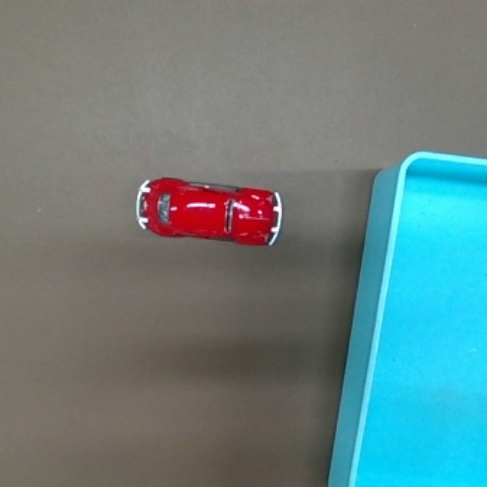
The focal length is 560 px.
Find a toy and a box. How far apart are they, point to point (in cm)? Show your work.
Toy: pixel (210, 211), depth ≈ 43.4 cm
Box: pixel (354, 398), depth ≈ 43.4 cm
Gap in the image plane ≈ 18.3 cm
Depth gap = 43.4 − 43.4 = 0.0 cm
Distance = √(gap in the image plane² + depth gap²) = √(18.3² + 0.0²) = 18.3 cm
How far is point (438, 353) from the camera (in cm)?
50.0
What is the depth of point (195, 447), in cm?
51.8
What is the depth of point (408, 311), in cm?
49.1
